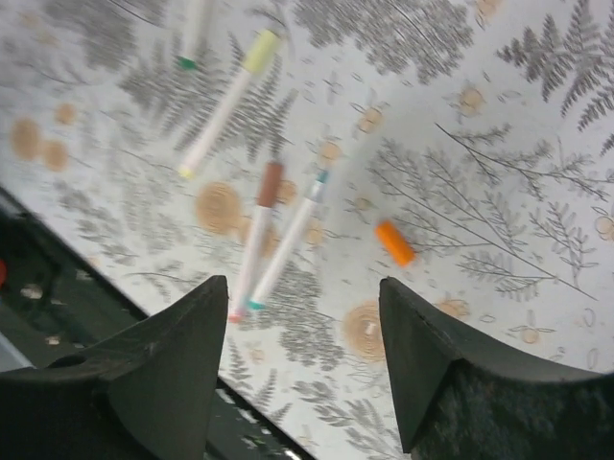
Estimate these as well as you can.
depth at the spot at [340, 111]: 282 millimetres
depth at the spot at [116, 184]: 351 millimetres
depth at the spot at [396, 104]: 269 millimetres
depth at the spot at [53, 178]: 375 millimetres
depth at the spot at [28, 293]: 387 millimetres
